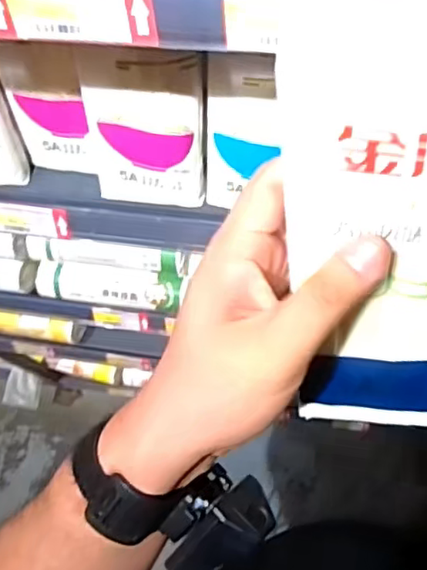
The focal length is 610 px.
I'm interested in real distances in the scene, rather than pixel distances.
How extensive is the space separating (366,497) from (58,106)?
1325mm

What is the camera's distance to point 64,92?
1.960 ft

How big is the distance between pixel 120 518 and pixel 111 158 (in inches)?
15.49

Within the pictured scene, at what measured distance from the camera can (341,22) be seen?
20.5 cm

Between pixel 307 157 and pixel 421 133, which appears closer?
pixel 421 133

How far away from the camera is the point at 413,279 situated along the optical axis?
0.935 ft

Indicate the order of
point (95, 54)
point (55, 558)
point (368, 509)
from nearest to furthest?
1. point (55, 558)
2. point (95, 54)
3. point (368, 509)

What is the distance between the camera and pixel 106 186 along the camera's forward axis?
63.8 cm

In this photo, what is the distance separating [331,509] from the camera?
1.592m

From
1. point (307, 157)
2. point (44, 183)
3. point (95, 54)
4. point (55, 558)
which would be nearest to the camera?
point (307, 157)

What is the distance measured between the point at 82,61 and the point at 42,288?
51.4 cm

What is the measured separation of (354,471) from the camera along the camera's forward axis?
62.56 inches

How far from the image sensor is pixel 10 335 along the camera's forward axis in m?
1.366

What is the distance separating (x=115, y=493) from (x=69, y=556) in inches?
1.97

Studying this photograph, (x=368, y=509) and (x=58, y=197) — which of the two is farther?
(x=368, y=509)

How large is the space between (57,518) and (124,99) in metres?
0.375

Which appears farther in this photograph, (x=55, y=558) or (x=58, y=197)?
(x=58, y=197)

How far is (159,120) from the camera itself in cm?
56.7

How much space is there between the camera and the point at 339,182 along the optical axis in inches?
9.80

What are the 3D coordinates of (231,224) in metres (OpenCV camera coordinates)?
(0.009, -0.029, 0.290)

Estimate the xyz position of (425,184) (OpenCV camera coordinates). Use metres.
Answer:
(0.086, -0.041, 0.237)

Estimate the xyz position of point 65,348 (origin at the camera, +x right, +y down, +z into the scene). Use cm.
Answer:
(-32.5, 14.0, 139.3)

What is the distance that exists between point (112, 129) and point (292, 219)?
1.177 feet
